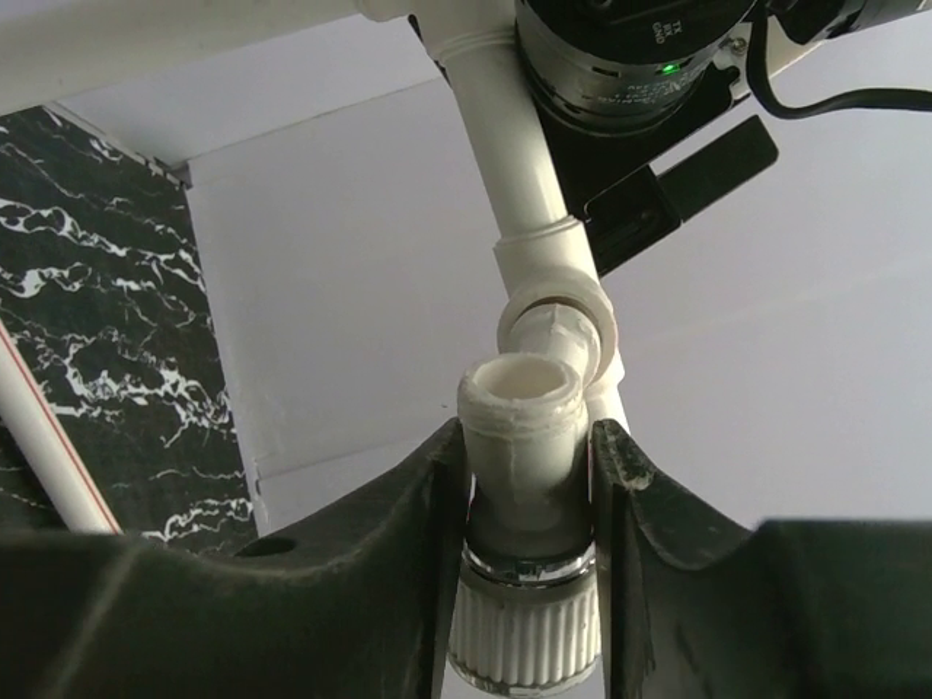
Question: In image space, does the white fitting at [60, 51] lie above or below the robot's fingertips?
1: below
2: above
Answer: 2: above

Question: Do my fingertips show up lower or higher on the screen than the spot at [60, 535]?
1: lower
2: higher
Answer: 2: higher

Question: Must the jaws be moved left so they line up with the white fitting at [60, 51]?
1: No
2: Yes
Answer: 2: Yes

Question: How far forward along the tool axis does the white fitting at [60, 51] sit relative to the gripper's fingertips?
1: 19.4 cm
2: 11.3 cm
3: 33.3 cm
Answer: 2: 11.3 cm

